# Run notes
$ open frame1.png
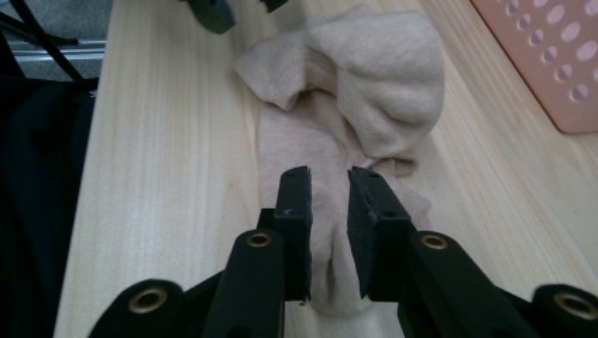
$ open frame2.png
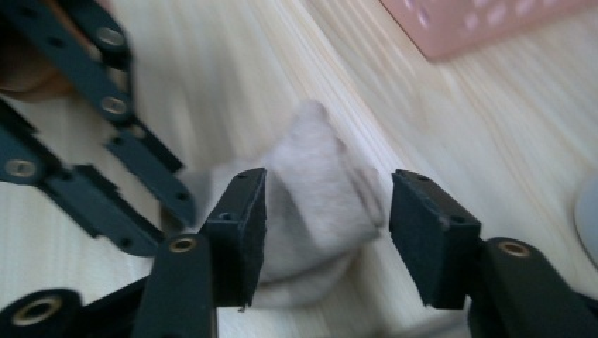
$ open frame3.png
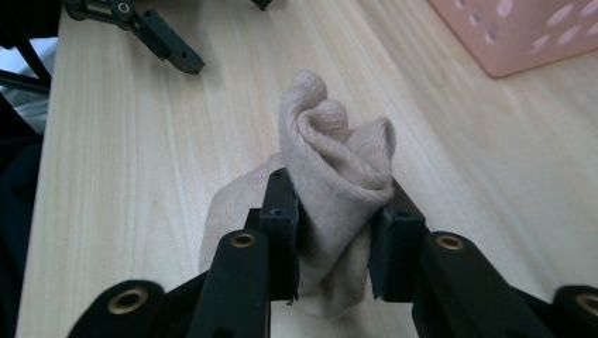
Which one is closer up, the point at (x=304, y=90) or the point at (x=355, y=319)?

the point at (x=304, y=90)

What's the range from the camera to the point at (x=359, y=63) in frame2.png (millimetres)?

172 mm

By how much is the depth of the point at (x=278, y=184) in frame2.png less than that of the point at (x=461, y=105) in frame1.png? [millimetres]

89 mm

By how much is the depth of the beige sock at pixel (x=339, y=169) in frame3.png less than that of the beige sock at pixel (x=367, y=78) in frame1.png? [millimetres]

47 mm

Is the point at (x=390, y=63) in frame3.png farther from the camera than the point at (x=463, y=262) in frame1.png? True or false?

true

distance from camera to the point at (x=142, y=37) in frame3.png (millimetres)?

178 mm

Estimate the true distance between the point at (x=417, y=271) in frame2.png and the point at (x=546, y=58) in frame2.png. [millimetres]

150 mm

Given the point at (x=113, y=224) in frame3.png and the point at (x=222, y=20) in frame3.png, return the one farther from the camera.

the point at (x=222, y=20) in frame3.png

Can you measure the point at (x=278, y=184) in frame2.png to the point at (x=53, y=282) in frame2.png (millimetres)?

124 mm

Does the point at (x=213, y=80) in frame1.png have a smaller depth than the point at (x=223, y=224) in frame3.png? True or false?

false

